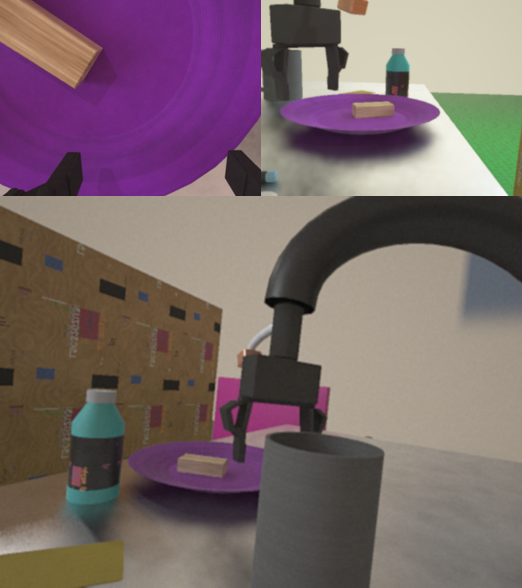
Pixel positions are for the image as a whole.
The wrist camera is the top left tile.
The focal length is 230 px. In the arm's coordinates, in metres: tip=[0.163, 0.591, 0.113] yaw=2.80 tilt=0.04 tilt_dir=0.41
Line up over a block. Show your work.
Block: pixel (43, 38)
Going straight down, the gripper lands at: (152, 141)
Offset right in the picture ≈ -0.070 m
Offset up in the picture ≈ 0.081 m
Picture right, in the arm's axes = (cos(yaw), sin(yaw)) = (cos(2.80), sin(2.80)) = (-0.942, 0.335)
Picture up, in the arm's axes = (-sin(yaw), cos(yaw)) = (-0.335, -0.942)
Move = offset right × picture right + offset up × picture up = -0.070 × (-0.942, 0.335) + 0.081 × (-0.335, -0.942) = (0.039, -0.100) m
New position = tip + move = (0.163, 0.591) + (0.039, -0.100) = (0.202, 0.491) m
Distance to move = √(0.039² + (-0.100)²) = 0.107 m
Lined up before moving (within 0.02 m)? 0.107 ≥ 0.02, so no
